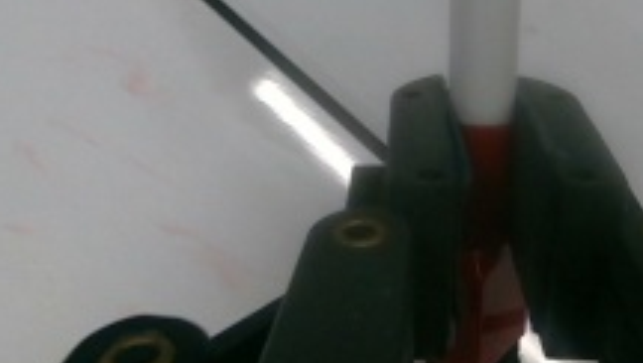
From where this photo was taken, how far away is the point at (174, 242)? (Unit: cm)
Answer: Roughly 12.7 centimeters.
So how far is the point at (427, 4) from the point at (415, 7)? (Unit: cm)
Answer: I get 0.3 centimeters.
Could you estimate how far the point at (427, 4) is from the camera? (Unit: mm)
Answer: 157 millimeters.
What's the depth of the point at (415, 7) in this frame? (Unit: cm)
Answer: Looks like 15.7 centimeters.
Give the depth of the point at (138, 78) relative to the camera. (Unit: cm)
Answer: Around 14.4 centimeters.
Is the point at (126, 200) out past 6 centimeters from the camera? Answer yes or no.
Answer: yes
